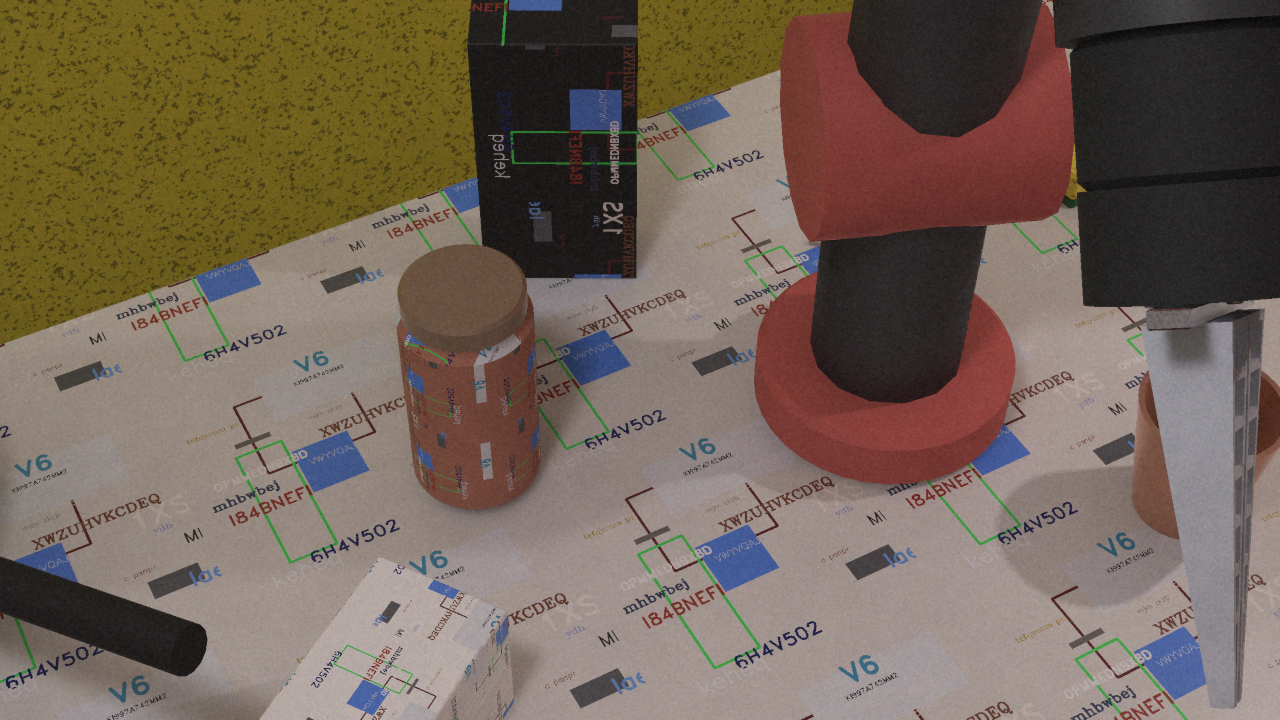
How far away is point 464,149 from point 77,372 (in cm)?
63.0

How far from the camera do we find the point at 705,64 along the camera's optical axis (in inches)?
66.95

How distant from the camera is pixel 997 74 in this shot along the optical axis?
82.2 centimetres

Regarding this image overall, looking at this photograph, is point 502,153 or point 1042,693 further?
point 502,153

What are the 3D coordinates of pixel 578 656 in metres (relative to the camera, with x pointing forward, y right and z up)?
(0.920, -0.030, -0.143)

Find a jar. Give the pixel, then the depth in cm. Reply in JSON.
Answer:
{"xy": [469, 375], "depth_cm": 89.8}

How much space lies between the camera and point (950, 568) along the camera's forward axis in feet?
3.140

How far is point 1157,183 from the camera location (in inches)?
22.02

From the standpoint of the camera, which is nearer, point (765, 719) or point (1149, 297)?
point (1149, 297)

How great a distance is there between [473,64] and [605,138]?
0.275 ft

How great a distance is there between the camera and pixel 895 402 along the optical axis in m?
0.985

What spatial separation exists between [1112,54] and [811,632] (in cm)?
43.4

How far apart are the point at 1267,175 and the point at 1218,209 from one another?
0.74 inches

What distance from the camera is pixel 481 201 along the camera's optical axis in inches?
41.30

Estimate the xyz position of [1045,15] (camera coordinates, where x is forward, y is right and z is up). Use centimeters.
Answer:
(86.7, 18.5, 15.7)

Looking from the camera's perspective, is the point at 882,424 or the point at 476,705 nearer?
the point at 476,705

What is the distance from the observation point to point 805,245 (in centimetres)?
111.4

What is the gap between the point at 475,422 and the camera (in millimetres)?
923
